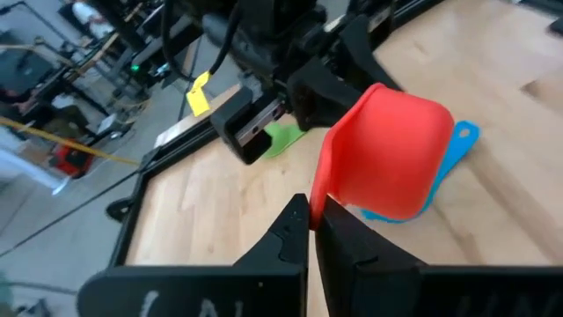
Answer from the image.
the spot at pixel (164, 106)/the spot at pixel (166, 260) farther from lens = the spot at pixel (164, 106)
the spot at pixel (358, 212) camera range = 32.7 cm
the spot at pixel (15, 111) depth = 288.7 cm
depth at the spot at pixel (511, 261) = 22.5 cm
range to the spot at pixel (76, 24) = 344.0 cm
